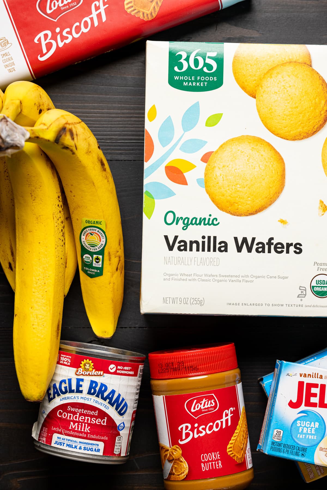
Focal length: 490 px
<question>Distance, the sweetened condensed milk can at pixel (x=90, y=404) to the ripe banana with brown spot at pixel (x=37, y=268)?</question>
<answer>Around 105mm</answer>
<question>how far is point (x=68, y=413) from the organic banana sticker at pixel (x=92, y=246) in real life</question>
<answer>Around 122mm</answer>
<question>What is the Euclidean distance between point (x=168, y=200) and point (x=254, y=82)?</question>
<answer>Around 102mm</answer>
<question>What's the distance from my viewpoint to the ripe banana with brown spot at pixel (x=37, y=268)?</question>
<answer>Around 349mm</answer>
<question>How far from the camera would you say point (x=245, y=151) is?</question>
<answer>Around 344mm</answer>
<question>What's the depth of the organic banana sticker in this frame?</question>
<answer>Around 366mm</answer>
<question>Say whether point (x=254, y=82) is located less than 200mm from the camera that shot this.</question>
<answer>No</answer>
